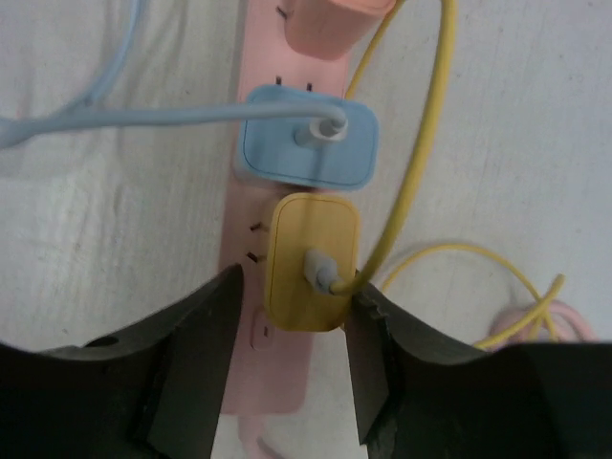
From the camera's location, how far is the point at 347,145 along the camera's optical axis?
4.35 inches

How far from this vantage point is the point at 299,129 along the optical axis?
0.347 ft

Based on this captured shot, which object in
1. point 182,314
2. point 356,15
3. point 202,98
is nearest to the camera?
point 182,314

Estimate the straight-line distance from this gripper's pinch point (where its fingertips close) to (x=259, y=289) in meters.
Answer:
0.013

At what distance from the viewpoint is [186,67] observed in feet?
0.542

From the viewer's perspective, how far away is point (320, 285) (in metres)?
0.109

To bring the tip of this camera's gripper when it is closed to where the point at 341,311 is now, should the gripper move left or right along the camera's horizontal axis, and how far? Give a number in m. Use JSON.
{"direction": "right", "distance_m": 0.018}

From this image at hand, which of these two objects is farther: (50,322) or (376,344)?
(50,322)

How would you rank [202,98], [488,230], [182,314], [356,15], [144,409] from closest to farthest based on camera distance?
[144,409]
[182,314]
[356,15]
[202,98]
[488,230]

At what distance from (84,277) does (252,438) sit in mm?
111

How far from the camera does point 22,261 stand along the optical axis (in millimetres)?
156

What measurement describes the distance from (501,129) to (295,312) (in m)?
0.165

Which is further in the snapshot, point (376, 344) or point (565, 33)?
point (565, 33)

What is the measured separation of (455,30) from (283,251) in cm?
16.2

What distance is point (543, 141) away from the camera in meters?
0.214

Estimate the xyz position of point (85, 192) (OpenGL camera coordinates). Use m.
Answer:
(-0.095, 0.018, -0.160)

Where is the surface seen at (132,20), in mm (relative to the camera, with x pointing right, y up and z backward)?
(-74, 92, -158)

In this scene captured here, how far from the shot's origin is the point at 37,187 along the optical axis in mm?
155

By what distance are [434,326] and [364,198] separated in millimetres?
83

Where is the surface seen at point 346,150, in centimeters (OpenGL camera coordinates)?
(1.2, 2.5, -11.1)

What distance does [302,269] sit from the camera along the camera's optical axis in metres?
0.117

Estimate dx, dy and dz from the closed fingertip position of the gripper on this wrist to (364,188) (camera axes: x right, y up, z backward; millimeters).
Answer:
(36, 40, -41)

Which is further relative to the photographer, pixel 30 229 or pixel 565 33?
pixel 565 33

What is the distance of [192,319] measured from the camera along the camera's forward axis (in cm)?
9.3

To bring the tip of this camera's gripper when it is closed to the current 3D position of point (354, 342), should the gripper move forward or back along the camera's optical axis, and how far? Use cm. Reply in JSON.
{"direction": "back", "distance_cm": 3.5}

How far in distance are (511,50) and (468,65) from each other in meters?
0.029

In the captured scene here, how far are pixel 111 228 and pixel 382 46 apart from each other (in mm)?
155
